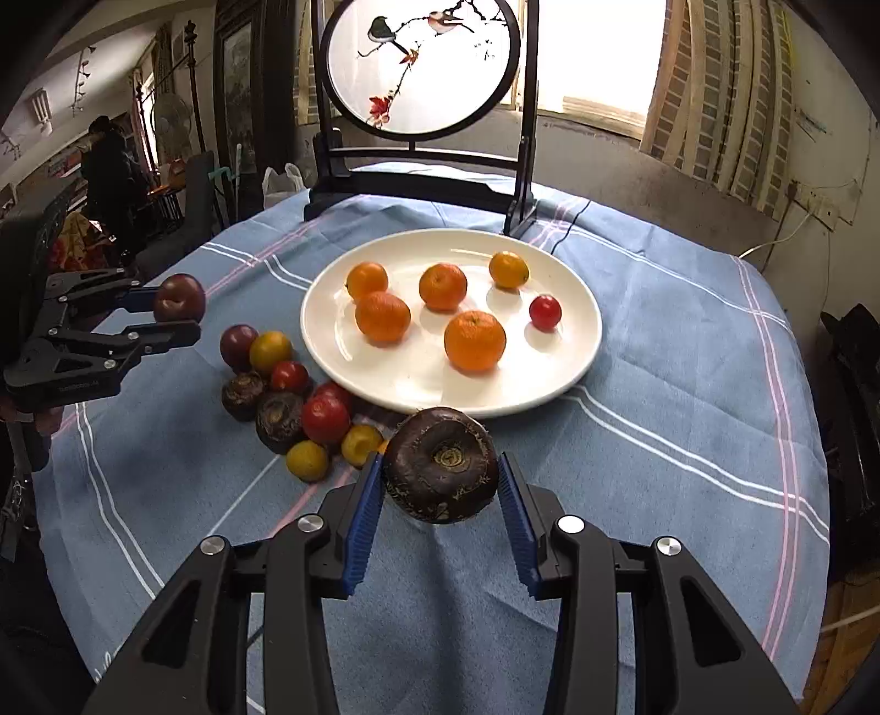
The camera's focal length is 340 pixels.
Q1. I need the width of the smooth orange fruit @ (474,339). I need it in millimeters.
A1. 44 millimeters

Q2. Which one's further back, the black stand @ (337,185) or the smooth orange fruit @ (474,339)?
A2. The black stand

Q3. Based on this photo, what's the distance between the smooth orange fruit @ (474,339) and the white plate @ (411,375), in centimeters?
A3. 5.6 centimeters

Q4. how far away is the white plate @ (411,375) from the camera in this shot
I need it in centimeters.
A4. 25.4 centimeters

